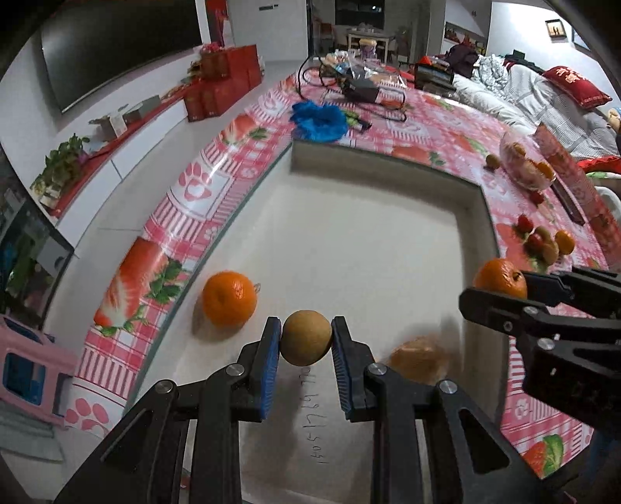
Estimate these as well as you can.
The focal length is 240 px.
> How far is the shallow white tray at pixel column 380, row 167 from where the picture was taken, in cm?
21.5 centimetres or so.
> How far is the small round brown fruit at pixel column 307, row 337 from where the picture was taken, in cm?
10.1 centimetres or so.
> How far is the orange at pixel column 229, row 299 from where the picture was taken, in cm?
13.1 centimetres or so.
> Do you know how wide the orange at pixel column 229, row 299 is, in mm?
Approximately 35 millimetres.
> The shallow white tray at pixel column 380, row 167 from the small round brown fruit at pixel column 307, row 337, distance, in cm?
~18.8 centimetres
